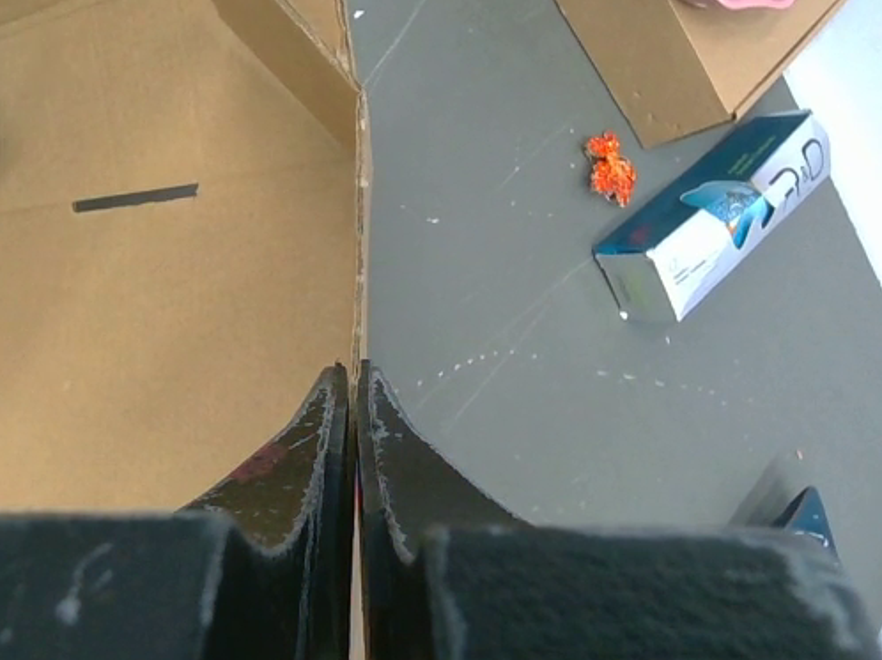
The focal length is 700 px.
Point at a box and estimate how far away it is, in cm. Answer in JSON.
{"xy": [673, 252], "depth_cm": 39.2}
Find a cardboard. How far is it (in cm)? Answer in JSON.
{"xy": [684, 68], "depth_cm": 39.0}
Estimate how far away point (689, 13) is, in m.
0.378
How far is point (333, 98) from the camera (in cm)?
17.9
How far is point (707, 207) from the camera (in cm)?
41.3
